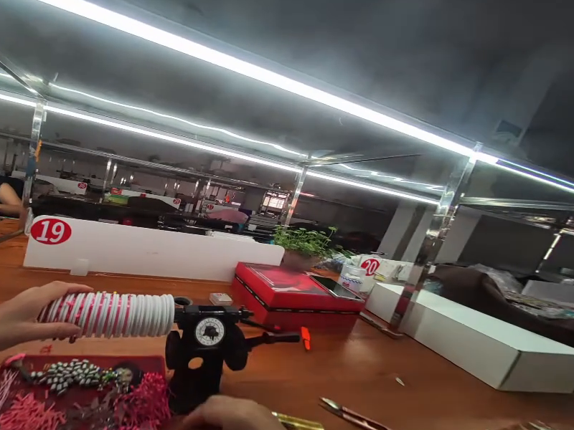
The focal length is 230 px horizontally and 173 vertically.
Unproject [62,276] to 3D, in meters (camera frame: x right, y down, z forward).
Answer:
(-0.616, 0.241, 0.480)

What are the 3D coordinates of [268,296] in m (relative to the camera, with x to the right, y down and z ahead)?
(-0.049, 0.278, 0.607)

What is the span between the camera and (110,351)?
0.327 metres

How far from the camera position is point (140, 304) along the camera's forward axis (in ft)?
0.860

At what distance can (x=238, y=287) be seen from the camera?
2.521 feet

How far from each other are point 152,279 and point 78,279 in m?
0.222

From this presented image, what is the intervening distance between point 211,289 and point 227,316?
387mm

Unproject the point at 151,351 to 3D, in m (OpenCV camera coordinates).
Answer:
(-0.238, 0.337, 0.366)

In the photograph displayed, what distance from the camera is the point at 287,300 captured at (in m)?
0.617

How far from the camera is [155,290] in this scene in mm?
583

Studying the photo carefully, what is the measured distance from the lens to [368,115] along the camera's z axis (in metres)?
0.540

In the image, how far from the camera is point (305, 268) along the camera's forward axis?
992mm

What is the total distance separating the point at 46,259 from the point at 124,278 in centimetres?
23.5

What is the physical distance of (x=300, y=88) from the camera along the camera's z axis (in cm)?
43.7

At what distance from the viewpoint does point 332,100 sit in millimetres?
483

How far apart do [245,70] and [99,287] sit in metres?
0.734

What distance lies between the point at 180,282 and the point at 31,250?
0.465 metres
